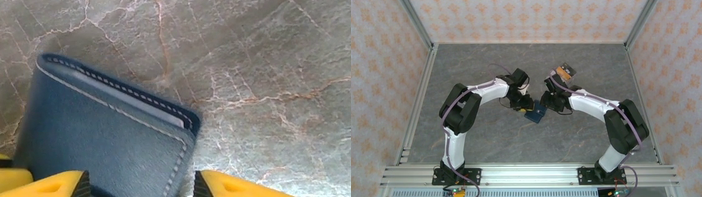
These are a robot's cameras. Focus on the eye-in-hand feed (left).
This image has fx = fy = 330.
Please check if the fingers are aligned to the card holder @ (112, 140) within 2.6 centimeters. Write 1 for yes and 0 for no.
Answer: 1
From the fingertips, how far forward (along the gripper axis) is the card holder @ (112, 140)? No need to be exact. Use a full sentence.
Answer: Counting only the direction the gripper points, the card holder @ (112, 140) is ahead of the jaw tips by 3 centimeters.
